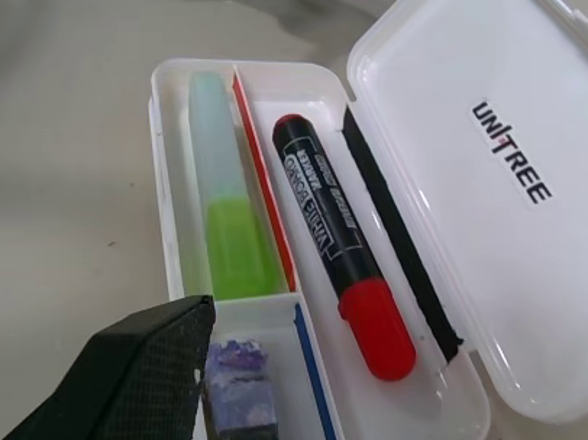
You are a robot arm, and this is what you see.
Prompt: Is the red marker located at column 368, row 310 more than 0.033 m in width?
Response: nope

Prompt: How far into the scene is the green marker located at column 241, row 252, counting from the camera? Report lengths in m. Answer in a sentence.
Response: Looking through the camera, the green marker located at column 241, row 252 is about 0.199 m away.

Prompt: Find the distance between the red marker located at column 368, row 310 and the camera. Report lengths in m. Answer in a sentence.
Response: The z-distance from the camera to the red marker located at column 368, row 310 is 0.195 m.

